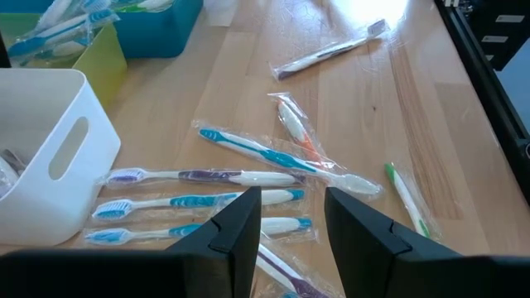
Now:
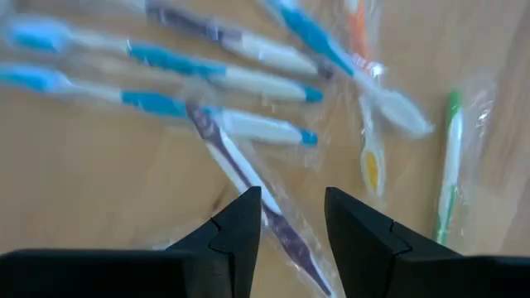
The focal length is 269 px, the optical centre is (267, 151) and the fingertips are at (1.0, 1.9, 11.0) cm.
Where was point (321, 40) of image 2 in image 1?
[290, 160]
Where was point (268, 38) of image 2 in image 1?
[257, 170]
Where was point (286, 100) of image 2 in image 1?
[281, 202]
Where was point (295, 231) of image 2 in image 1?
[319, 292]
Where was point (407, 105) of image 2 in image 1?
[360, 178]
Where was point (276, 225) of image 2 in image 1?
[302, 292]
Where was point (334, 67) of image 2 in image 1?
[303, 173]
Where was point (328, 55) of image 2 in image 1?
[297, 166]
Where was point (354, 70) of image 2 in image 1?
[316, 169]
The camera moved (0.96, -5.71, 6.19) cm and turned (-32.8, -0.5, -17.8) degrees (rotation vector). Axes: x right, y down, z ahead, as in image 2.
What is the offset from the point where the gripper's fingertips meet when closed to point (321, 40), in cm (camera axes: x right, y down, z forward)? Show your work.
Match in image 1: (290, 160)
Lens distortion: small
Without the rotation = (290, 160) rotated by (32.8, 0.5, 17.8) degrees = (319, 2)
Disparity in y = 2 - 40 = -38 px
Pixels from centre = 2 - 151 = -149 px
Depth = (focal length * move down - pixels from centre * move ahead) / disparity = (269 * (-5.71) - (-149) * 6.19) / (-38) = (-1535.99 - (-922.31)) / (-38) = -613.68 / (-38) = 16.1 cm
Right of the camera = (x - centre x) * depth / focal length = (321 - 267) * 16.1 / 269 = 3.2 cm
Down from the camera = (y - centre y) * depth / focal length = (40 - 151) * 16.1 / 269 = -6.6 cm
From the fingertips = (right, down, depth) - fingertips = (3.2, -6.6, 16.1) - (1.0, 1.9, 11.0) = (2.2, -8.5, 5.1) cm
Would the fingertips close on that exact spot? no
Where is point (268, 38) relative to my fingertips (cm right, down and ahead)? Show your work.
Match in image 1: (257, 170)
Lens distortion: small
Without the rotation = (257, 170) rotated by (32.8, 0.5, 17.8) degrees = (279, 2)
Disparity in y = 2 - 38 = -36 px
Pixels from centre = 2 - 151 = -149 px
Depth = (focal length * move down - pixels from centre * move ahead) / disparity = (269 * (-5.71) - (-149) * 6.19) / (-36) = (-1535.99 - (-922.31)) / (-36) = -613.68 / (-36) = 17.0 cm
Right of the camera = (x - centre x) * depth / focal length = (268 - 267) * 17.0 / 269 = 0.1 cm
Down from the camera = (y - centre y) * depth / focal length = (38 - 151) * 17.0 / 269 = -7.1 cm
From the fingertips = (right, down, depth) - fingertips = (0.1, -7.1, 17.0) - (1.0, 1.9, 11.0) = (-0.9, -9.0, 6.0) cm
Would the fingertips close on that exact spot? no
